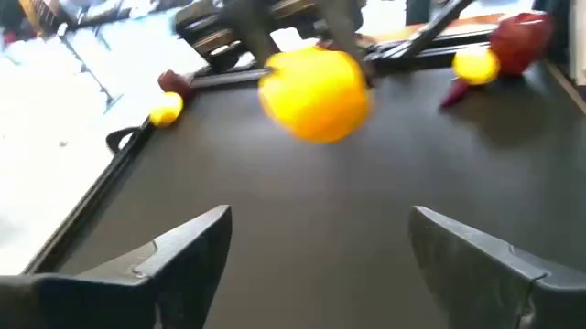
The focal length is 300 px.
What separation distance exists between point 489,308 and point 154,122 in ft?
2.049

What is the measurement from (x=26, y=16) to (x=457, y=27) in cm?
236.5

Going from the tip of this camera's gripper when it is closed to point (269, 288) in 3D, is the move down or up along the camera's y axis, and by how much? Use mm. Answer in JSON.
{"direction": "down", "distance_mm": 113}

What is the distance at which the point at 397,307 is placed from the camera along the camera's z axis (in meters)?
0.281

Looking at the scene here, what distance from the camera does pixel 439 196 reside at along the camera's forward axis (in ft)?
1.153

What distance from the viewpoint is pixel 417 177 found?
37.7 centimetres

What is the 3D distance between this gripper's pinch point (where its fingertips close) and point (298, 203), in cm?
28.4

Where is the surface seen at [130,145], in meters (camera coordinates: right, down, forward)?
(-0.310, -0.041, 0.553)

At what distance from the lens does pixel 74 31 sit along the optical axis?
1937 mm

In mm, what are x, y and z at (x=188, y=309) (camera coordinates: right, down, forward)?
(-27, 36, 75)

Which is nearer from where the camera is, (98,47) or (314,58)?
(314,58)

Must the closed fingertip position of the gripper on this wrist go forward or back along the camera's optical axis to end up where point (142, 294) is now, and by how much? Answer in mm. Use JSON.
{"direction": "back", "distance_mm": 53}

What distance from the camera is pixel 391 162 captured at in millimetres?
403

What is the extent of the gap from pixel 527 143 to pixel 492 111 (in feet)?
0.239

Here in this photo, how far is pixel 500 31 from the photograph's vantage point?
434 millimetres

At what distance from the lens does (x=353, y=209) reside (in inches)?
14.43

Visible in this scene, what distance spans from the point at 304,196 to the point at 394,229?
0.121 meters

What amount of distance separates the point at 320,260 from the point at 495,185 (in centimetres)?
22.4

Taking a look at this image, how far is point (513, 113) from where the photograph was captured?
41.4 cm

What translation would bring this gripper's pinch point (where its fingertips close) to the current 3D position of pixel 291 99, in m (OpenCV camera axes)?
(-0.012, -0.057, 0.056)

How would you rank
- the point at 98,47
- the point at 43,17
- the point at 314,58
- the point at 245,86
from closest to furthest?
1. the point at 314,58
2. the point at 245,86
3. the point at 43,17
4. the point at 98,47

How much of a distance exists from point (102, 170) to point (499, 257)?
0.597 metres

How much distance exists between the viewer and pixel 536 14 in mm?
415

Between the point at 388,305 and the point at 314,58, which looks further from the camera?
the point at 388,305

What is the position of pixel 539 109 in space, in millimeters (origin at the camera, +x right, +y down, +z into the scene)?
(340, -81, 408)

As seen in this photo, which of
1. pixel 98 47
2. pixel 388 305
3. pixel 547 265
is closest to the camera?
pixel 547 265

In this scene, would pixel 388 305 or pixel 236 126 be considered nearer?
pixel 388 305
